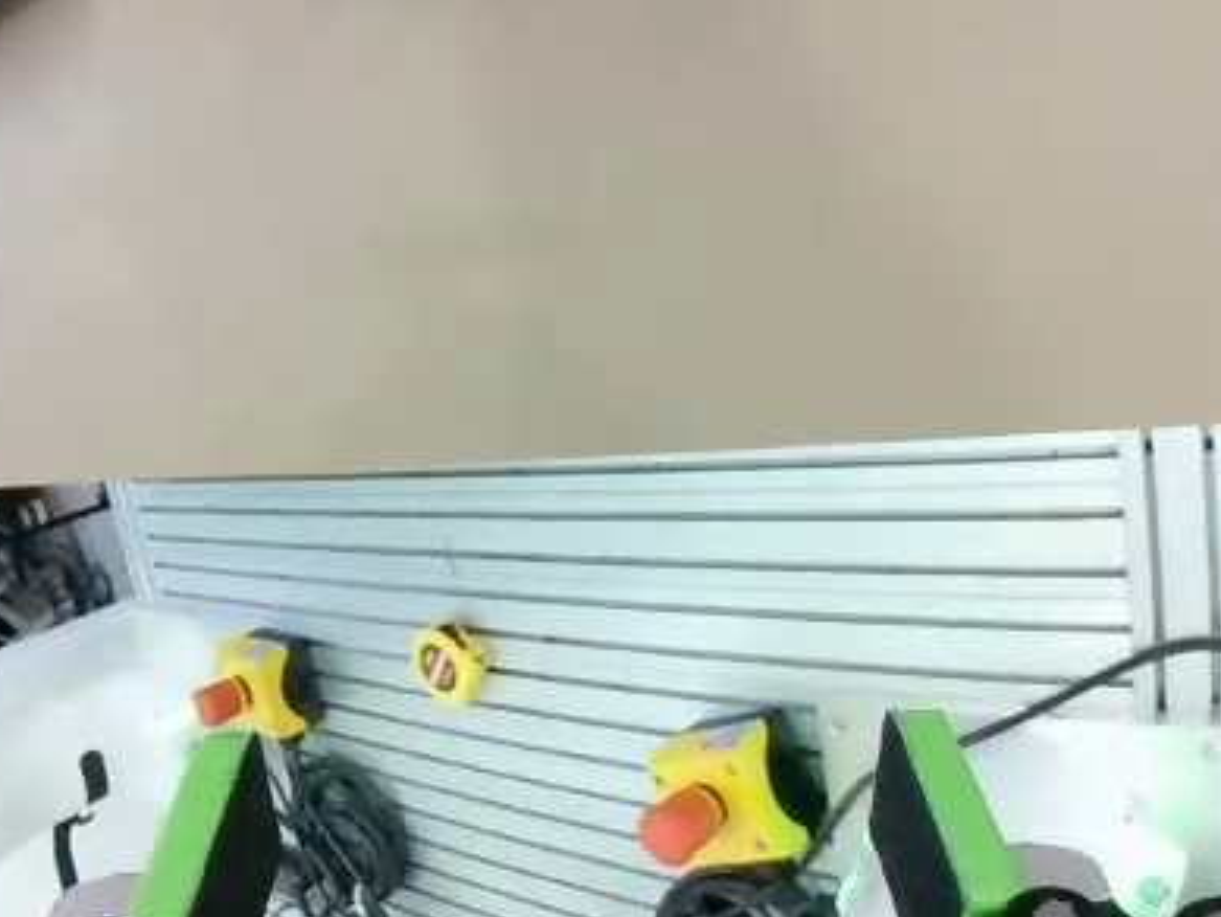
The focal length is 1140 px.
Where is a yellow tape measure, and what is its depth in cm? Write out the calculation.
Position in the image: (447, 657)
Endpoints: (421, 633), (476, 689)
Apparent size = sqrt((476 - 421)^2 + (689 - 633)^2) = 78 px
Actual size: about 5.9 cm
Distance from the camera = focal length * actual size / apparent size = 1140 * 5.9 / 78 = 86.2 cm
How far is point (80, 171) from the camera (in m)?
0.757
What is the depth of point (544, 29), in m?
0.475
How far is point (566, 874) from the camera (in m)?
0.838
